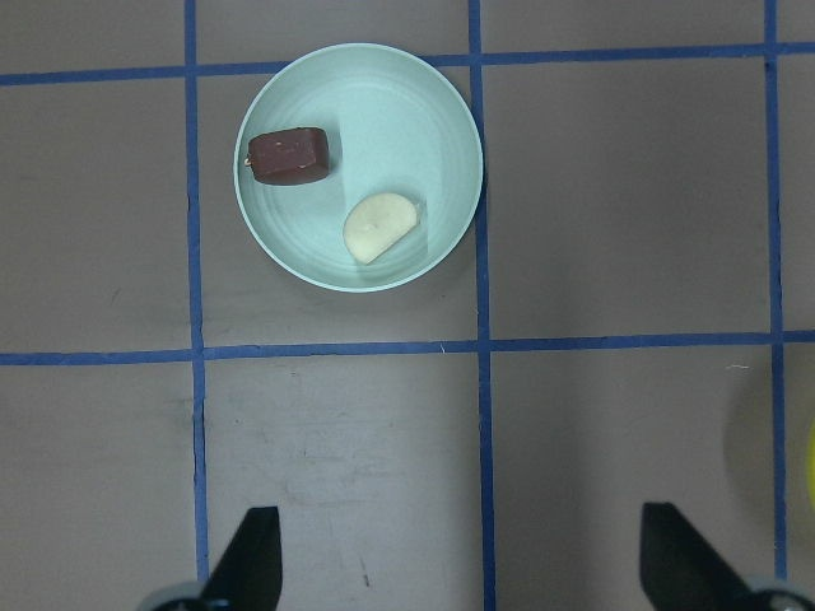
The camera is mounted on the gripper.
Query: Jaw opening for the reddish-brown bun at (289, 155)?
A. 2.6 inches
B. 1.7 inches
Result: B
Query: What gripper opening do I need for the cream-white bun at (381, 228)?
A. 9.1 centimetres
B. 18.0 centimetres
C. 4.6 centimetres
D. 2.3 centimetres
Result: C
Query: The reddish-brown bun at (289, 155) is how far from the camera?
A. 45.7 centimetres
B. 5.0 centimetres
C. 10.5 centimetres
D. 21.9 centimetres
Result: A
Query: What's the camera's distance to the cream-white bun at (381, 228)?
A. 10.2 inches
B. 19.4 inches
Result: B
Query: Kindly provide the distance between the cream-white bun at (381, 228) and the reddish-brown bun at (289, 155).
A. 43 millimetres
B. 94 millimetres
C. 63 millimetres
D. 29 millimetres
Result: B
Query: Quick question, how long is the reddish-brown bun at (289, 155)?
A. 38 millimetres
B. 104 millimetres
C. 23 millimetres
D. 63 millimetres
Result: D
